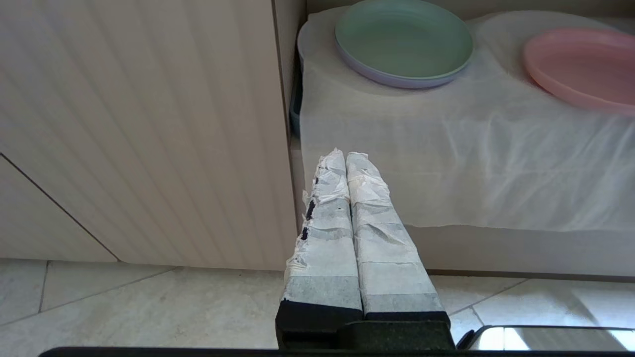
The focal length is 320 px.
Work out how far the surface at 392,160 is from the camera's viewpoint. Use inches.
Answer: 17
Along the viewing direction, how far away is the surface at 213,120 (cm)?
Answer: 38
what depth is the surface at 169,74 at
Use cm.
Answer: 33
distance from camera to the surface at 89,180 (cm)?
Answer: 48
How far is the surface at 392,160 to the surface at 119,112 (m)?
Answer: 0.34
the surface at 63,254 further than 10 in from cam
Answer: yes
